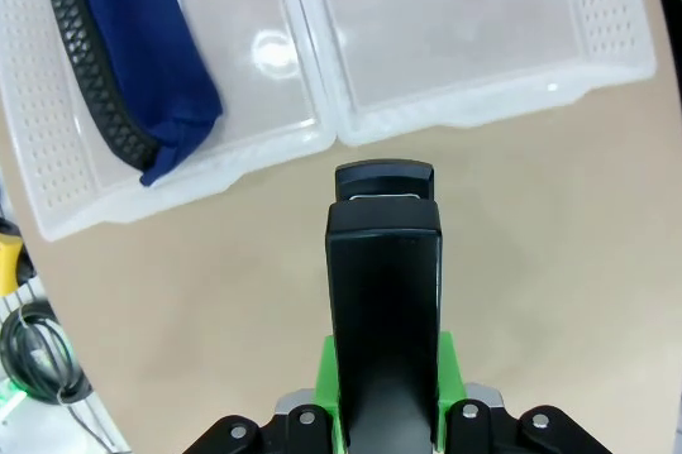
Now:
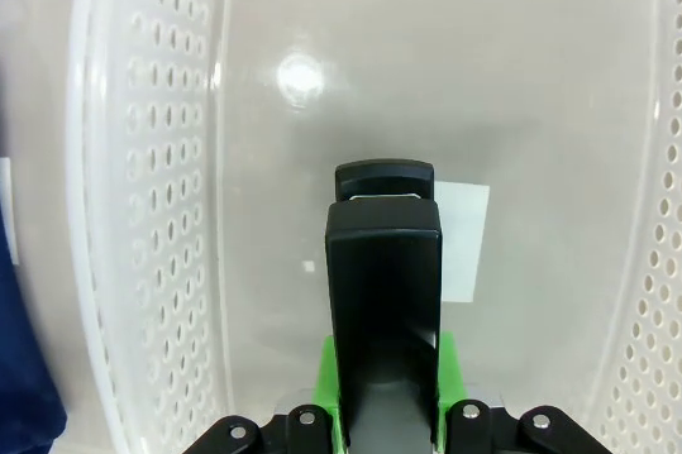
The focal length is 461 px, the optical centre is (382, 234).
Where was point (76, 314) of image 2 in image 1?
[226, 24]
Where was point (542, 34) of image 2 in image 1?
out of view
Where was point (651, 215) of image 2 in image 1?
out of view
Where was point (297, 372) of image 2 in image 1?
[375, 9]
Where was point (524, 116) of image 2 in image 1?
out of view
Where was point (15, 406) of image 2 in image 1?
[186, 87]
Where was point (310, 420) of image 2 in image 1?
on the gripper
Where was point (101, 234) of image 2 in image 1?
out of view
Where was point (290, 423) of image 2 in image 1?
on the gripper
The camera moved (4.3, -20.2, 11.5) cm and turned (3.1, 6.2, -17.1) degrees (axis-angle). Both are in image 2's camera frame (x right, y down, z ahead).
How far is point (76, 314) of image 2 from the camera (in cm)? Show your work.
Match in image 1: (226, 24)
Lens distortion: too large to triangulate
Depth by eye ≈ 17.5 cm
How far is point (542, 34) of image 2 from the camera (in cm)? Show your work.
Match in image 1: out of view, so can't triangulate
Depth by eye ≈ 16.4 cm
